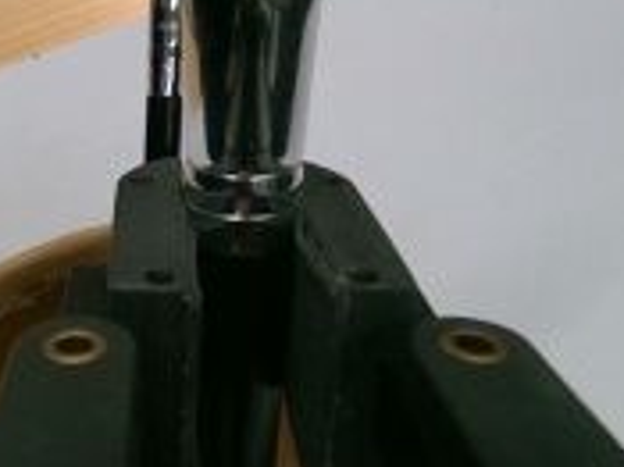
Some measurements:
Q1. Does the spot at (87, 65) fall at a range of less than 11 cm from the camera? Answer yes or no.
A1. no

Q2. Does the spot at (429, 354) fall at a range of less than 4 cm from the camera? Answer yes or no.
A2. no

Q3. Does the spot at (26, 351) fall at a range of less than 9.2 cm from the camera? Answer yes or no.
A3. yes

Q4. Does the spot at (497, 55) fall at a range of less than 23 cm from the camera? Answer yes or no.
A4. no

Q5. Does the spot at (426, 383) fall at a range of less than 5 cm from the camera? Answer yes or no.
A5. no

